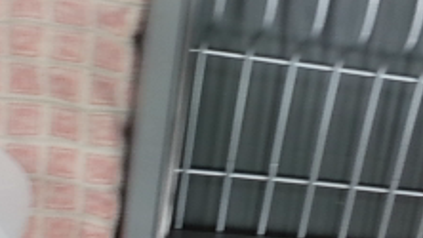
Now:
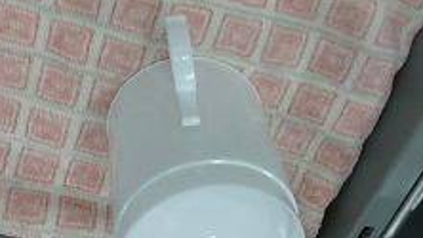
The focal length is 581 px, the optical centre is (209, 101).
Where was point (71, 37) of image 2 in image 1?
out of view
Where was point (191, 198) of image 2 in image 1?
out of view
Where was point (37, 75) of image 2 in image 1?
out of view
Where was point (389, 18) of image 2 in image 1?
[98, 81]
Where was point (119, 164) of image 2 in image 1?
out of view
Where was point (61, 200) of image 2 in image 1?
out of view
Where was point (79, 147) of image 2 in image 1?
out of view
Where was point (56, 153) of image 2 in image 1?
out of view
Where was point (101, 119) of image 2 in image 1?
out of view
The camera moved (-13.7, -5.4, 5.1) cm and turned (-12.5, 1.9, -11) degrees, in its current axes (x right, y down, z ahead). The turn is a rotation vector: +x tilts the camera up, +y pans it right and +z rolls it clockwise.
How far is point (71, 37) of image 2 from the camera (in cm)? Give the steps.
Match in image 1: out of view, so can't triangulate
Depth ≈ 24.2 cm
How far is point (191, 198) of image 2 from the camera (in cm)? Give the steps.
Match in image 1: out of view, so can't triangulate
Depth ≈ 18.7 cm
